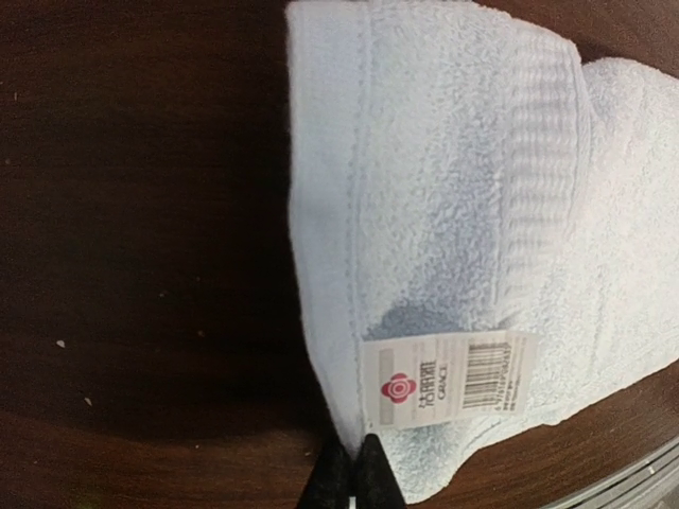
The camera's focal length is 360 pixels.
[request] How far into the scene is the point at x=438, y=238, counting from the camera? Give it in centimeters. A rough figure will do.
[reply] 10 centimetres
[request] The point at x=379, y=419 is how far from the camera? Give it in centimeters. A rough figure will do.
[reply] 11 centimetres
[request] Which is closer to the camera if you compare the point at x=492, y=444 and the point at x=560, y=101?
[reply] the point at x=560, y=101
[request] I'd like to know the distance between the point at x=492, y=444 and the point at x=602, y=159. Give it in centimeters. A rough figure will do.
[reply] 13 centimetres
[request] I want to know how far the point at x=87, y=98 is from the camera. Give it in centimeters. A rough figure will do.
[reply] 7 centimetres
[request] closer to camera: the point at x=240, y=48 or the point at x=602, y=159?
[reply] the point at x=240, y=48
